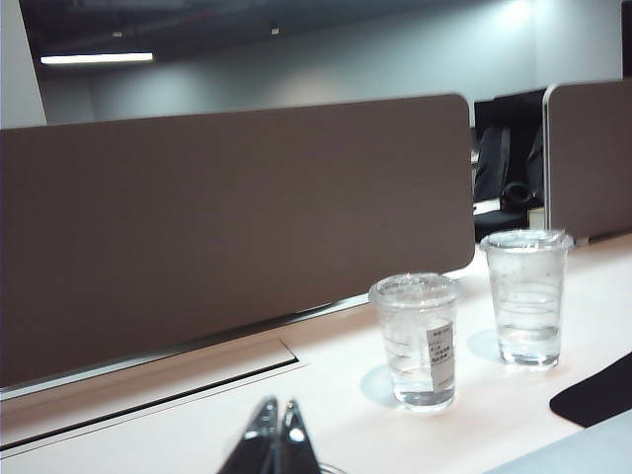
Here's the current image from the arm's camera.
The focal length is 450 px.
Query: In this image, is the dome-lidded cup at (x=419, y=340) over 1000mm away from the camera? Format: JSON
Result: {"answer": false}
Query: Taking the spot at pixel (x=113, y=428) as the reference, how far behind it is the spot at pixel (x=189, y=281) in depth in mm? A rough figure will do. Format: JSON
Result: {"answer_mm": 163}
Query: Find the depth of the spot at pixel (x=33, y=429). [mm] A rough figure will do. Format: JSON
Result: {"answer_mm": 554}
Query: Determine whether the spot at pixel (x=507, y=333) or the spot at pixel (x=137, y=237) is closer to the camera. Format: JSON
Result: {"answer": "spot at pixel (x=507, y=333)"}
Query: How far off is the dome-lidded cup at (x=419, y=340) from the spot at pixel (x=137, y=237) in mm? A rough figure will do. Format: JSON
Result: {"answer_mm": 435}
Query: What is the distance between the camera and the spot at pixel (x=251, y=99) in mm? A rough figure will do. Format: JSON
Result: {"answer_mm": 4339}
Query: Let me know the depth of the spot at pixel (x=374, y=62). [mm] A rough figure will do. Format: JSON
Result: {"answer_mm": 4235}
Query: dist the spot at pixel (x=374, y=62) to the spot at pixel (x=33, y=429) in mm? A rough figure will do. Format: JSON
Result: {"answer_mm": 4221}
